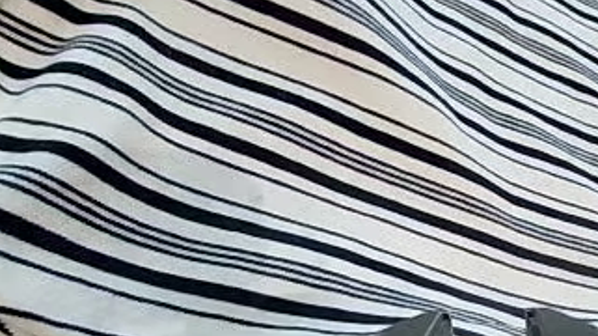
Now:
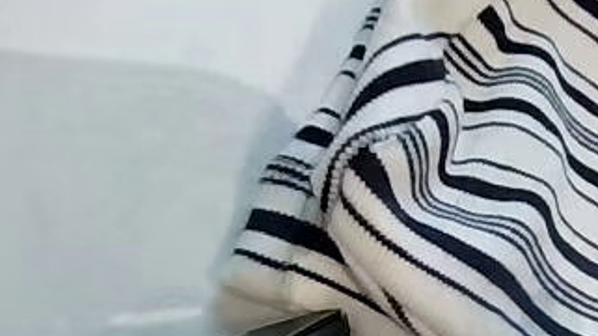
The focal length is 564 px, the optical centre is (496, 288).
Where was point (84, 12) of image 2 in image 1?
out of view
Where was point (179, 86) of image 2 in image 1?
out of view
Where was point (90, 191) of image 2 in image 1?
out of view
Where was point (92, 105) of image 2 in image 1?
out of view
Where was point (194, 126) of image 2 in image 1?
out of view
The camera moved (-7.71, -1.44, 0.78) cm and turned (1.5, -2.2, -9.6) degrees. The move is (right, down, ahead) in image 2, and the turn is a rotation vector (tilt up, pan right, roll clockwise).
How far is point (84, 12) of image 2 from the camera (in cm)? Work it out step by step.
Match in image 1: out of view, so can't triangulate
Depth by eye ~ 9.9 cm
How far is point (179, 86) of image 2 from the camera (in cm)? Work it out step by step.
Match in image 1: out of view, so can't triangulate
Depth by eye ~ 10.2 cm
